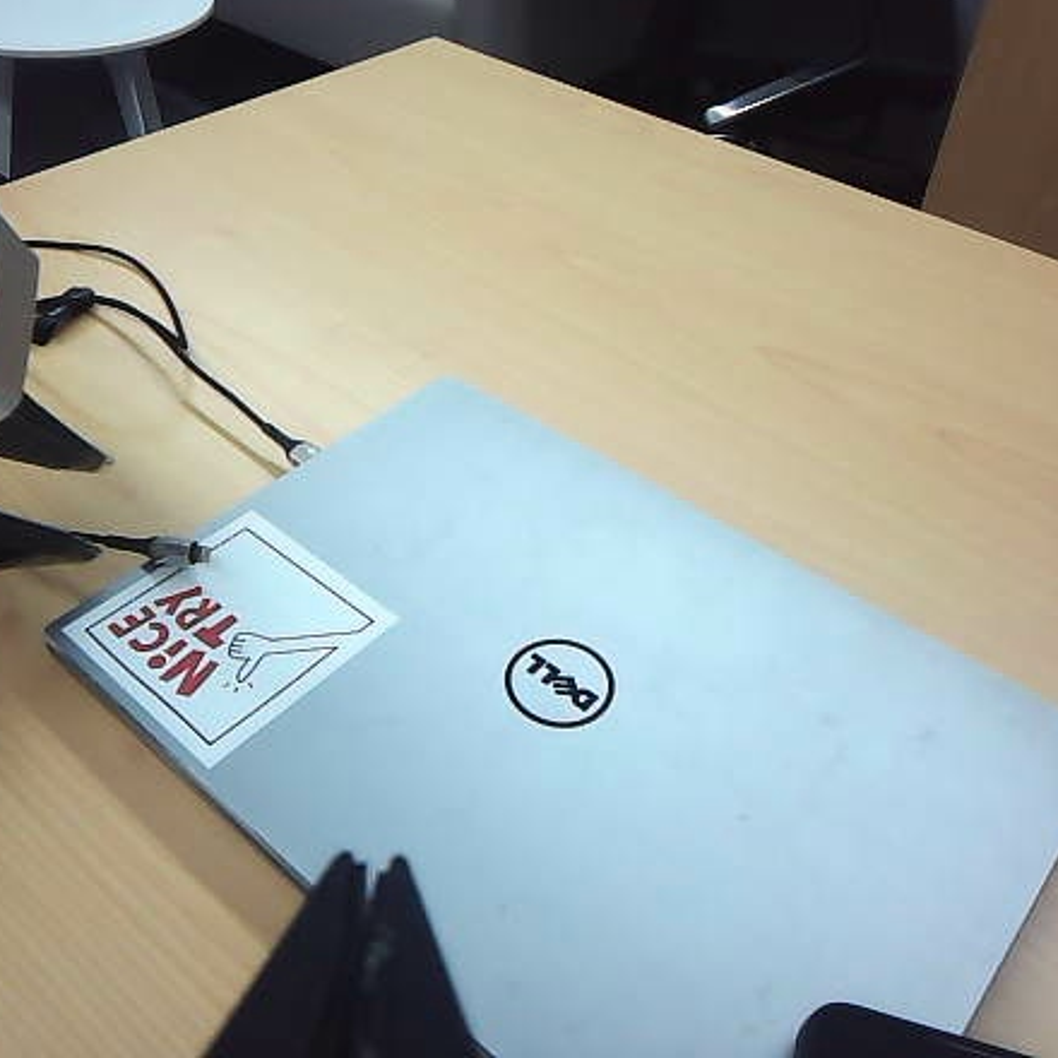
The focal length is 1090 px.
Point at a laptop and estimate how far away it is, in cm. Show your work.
Pixel: (657, 696)
Opposite edges: (179, 553), (985, 994)
Size in the image = sqrt((985 - 179)^2 + (994 - 553)^2) = 919 px
True size ≈ 31.8 cm
Distance = focal length * true size / size in the image = 1090 * 31.8 / 919 = 37.7 cm
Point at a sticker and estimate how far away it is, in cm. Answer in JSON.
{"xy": [227, 633], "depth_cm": 41.4}
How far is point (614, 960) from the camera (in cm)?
32.5
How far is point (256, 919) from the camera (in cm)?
35.1
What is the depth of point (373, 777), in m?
0.369
